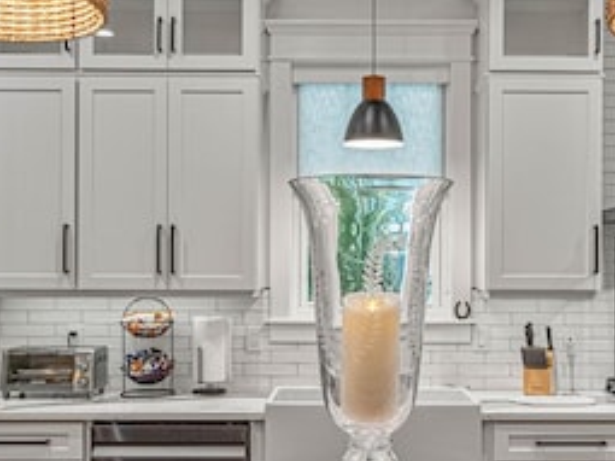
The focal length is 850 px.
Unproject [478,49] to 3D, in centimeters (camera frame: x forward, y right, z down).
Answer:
(378, 77, -81)

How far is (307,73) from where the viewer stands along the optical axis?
392cm

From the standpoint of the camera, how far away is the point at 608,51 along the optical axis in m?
3.80

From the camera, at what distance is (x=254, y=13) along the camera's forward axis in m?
3.58

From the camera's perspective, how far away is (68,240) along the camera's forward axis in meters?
3.55

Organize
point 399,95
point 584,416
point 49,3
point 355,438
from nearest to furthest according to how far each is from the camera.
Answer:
point 355,438 < point 49,3 < point 584,416 < point 399,95

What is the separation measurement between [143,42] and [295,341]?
1448mm

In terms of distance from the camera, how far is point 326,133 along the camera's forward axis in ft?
13.0

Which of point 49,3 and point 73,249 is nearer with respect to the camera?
point 49,3

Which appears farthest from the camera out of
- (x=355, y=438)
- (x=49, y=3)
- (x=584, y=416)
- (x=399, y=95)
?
(x=399, y=95)

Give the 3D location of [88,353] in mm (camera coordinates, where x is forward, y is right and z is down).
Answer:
(3574, -905, 511)

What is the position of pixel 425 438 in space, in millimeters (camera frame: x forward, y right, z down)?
(3165, 448, 781)

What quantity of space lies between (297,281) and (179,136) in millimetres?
867

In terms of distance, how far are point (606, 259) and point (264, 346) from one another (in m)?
1.61

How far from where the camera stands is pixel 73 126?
3566 mm

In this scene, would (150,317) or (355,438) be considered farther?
(150,317)

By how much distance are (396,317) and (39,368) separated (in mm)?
2631

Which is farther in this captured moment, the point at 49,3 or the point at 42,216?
the point at 42,216

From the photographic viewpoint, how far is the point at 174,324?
12.6 feet

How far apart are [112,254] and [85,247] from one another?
0.11 m

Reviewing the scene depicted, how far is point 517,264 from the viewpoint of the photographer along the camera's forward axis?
11.5 feet

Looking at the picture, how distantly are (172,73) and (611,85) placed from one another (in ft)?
6.43

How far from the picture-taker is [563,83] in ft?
11.5
